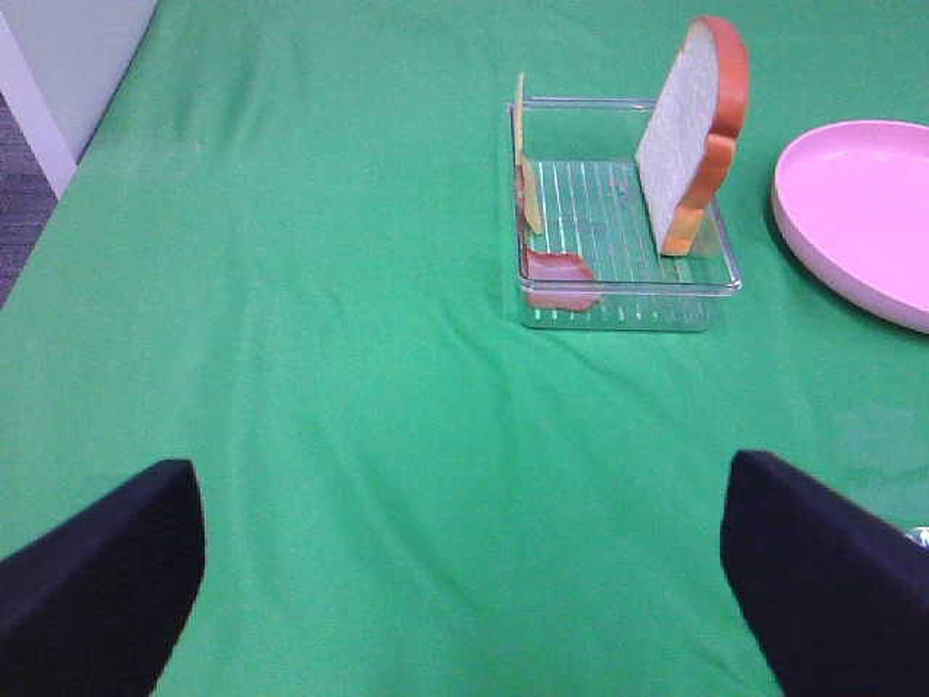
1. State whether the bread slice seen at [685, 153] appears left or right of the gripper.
Relative to the gripper, the bread slice seen at [685, 153] is on the right.
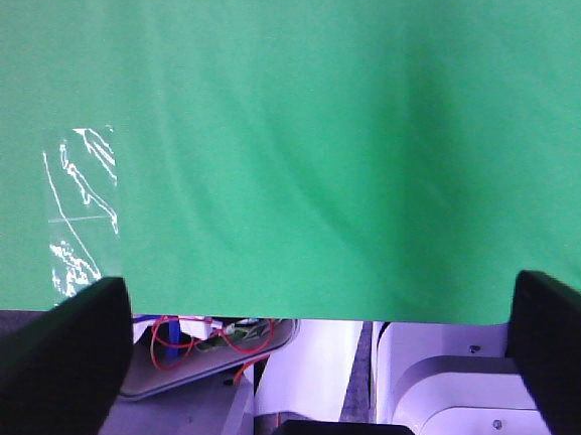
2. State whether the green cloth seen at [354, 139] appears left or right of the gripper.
Relative to the gripper, the green cloth seen at [354, 139] is on the right.
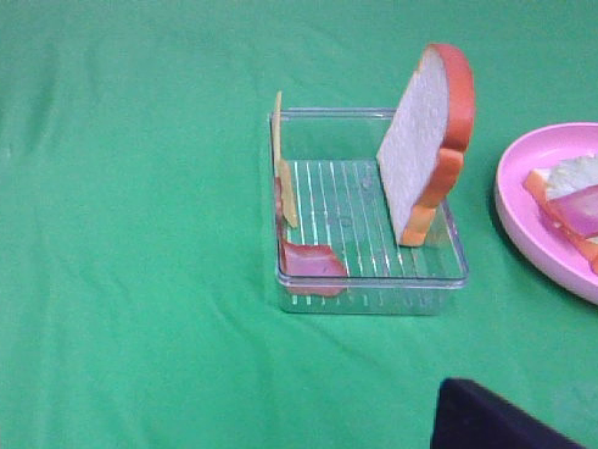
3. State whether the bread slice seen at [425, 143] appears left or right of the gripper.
Relative to the gripper, the bread slice seen at [425, 143] is on the right.
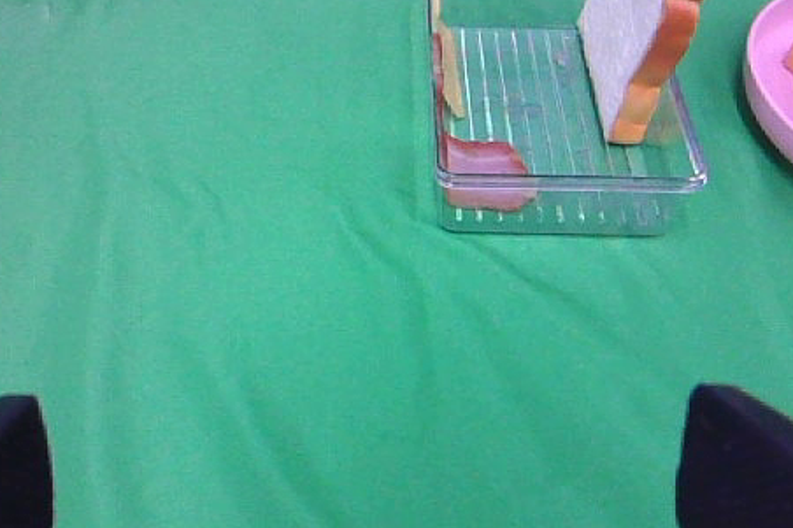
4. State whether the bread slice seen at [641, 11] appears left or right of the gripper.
Relative to the gripper, the bread slice seen at [641, 11] is on the right.
